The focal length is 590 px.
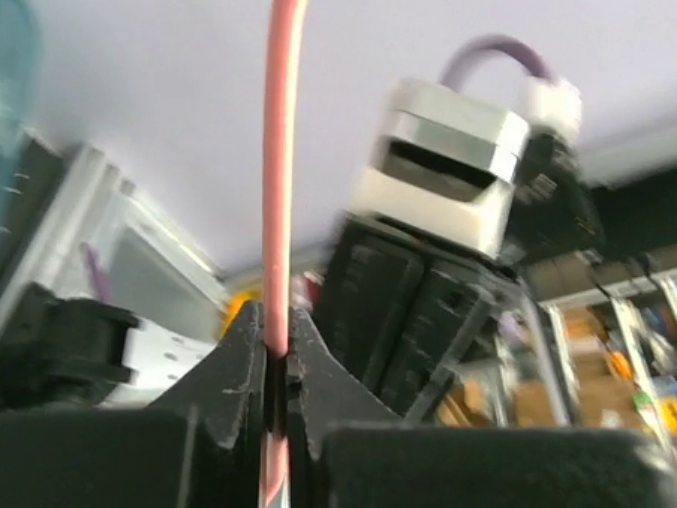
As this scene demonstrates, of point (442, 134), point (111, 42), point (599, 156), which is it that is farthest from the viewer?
point (599, 156)

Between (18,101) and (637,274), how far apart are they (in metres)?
0.778

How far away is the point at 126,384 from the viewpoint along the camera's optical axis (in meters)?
0.462

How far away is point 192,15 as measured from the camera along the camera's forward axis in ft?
1.923

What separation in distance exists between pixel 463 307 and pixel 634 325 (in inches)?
154.77

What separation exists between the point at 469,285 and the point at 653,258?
0.682 metres

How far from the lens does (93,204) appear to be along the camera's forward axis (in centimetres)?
68.5

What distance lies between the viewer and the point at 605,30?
1.965 ft

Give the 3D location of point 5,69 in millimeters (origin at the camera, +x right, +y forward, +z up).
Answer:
(-329, 543, 182)

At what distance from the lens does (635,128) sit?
0.693 m

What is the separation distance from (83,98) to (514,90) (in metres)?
0.493

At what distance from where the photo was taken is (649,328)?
3.667 metres

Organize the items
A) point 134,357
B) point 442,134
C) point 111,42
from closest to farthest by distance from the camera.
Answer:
point 442,134
point 134,357
point 111,42

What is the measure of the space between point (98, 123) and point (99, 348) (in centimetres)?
34.8

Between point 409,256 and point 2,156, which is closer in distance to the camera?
point 409,256

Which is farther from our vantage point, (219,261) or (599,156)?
(219,261)

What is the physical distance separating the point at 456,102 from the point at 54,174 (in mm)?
599

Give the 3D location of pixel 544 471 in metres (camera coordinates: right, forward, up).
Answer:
(0.011, 0.034, -0.012)

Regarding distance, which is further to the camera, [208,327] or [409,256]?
[208,327]

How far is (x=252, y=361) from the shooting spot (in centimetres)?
10.4

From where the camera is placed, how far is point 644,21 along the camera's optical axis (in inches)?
23.35

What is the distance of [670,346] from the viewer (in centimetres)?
354.5

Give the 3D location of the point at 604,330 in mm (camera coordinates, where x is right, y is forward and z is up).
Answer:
(1639, 3764, -472)
